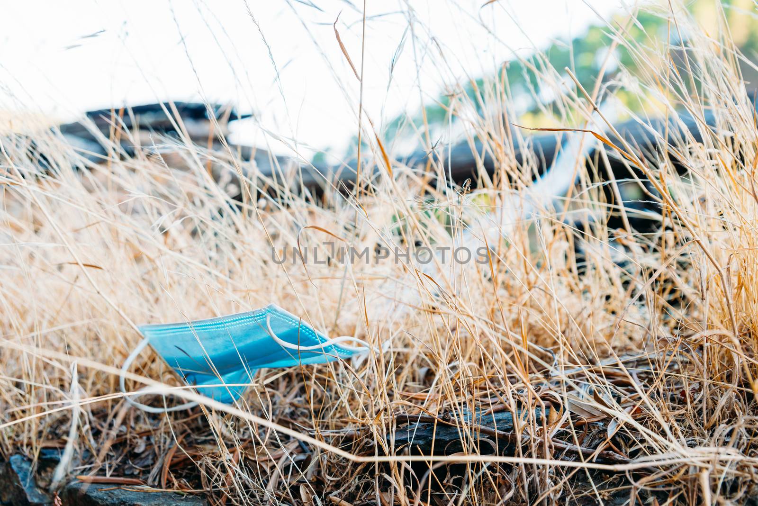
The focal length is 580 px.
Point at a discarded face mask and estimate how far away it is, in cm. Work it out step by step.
Pixel: (235, 351)
Edge pixels: (121, 367), (371, 347)
Size in pixels = √((371 − 121)² + (367 − 347)²) = 251 px
True size ≈ 19.6 cm
Distance = focal length × true size / size in pixels = 580 × 19.6 / 251 = 45.3 cm
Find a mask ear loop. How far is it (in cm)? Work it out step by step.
Pixel: (320, 345)
Edge pixels: (269, 334), (380, 351)
Size in pixels = √((380 − 269)² + (351 − 334)²) = 112 px
True size ≈ 8.0 cm
Distance = focal length × true size / size in pixels = 580 × 8.0 / 112 = 41.4 cm
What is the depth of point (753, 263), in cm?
39.5
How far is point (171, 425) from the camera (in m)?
0.547
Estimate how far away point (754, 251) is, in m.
0.398
